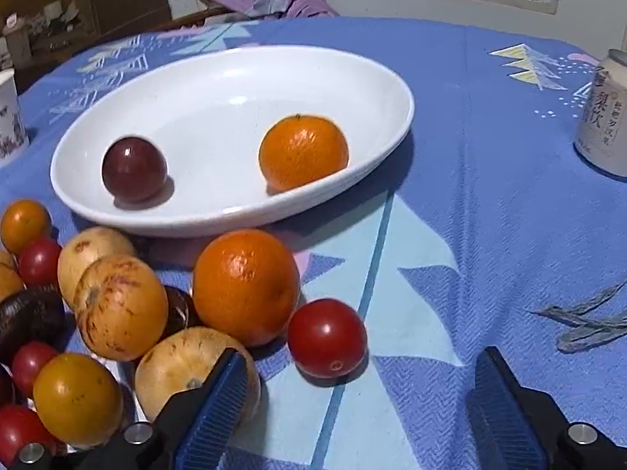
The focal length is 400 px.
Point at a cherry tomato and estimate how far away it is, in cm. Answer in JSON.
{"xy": [326, 330], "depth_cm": 14.3}
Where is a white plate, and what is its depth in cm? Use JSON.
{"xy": [206, 110], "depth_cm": 30.7}
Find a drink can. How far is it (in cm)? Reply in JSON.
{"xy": [626, 107], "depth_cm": 22.6}
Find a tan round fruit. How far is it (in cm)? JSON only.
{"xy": [119, 307], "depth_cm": 11.4}
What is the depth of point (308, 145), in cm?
19.3
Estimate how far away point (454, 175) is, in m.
0.254
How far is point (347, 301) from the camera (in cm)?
18.2
